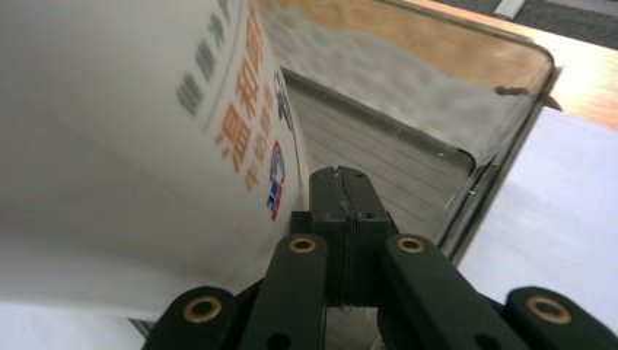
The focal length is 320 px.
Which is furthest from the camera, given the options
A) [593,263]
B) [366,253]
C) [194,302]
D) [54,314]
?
[54,314]

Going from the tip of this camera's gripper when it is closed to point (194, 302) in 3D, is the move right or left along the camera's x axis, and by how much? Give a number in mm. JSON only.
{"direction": "left", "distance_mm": 30}

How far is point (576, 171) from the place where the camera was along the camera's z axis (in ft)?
0.550

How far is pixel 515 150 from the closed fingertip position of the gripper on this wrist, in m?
0.059

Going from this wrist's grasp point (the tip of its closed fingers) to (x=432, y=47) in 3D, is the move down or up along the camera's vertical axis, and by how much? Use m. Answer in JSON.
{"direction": "up", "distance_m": 0.064}

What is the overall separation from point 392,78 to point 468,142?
0.178 ft

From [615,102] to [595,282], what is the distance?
0.449 ft

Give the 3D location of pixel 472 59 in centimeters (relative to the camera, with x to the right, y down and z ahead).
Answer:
(7.1, -5.0, 13.6)

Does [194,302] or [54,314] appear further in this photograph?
[54,314]

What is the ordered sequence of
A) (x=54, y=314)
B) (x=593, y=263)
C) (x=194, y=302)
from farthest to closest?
(x=54, y=314) > (x=593, y=263) > (x=194, y=302)

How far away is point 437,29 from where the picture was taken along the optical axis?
0.135 m

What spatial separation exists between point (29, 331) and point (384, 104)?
9.06 inches

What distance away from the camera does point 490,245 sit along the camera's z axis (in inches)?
6.12

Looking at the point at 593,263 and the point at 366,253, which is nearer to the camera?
the point at 366,253

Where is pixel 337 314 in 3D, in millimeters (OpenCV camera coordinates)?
(14, 66, 148)

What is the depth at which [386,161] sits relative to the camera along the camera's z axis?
0.184m

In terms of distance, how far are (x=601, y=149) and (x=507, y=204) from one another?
0.211 feet

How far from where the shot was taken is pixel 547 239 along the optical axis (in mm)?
153

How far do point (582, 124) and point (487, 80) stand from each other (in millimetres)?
89

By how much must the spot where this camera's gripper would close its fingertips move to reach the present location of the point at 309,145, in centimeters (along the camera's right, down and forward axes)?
(-0.8, -2.5, 8.3)

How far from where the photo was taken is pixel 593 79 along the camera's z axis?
0.717 ft

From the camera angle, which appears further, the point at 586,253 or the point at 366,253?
the point at 586,253

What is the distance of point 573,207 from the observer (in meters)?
0.159

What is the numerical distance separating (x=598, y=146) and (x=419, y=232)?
4.43 inches

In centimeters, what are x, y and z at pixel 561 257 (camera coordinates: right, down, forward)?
(12.0, 3.9, 14.9)

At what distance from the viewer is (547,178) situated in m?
0.168

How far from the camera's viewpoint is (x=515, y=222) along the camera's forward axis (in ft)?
0.522
